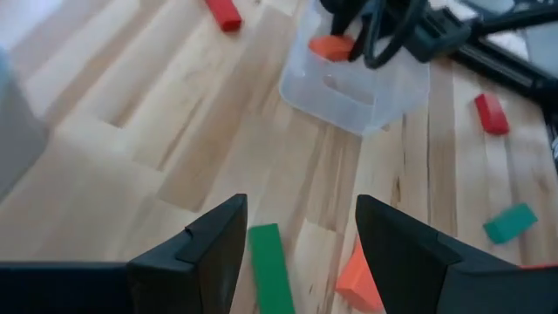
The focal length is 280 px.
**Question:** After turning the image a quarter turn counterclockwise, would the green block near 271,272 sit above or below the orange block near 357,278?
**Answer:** below

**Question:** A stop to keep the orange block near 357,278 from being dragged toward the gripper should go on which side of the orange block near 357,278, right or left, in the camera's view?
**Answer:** left

